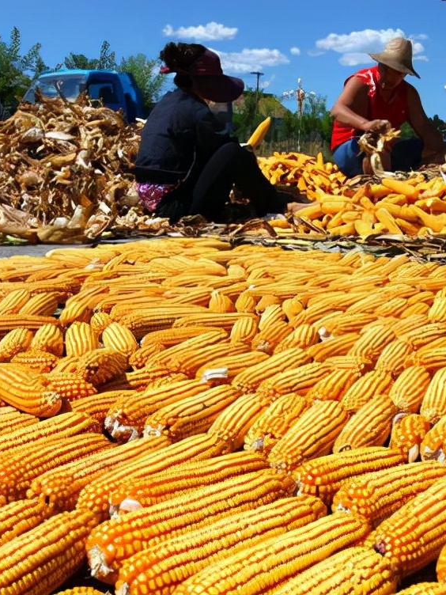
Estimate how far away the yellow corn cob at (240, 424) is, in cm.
77.5
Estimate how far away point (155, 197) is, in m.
6.03
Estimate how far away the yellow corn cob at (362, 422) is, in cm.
76.5
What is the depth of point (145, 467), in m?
0.66
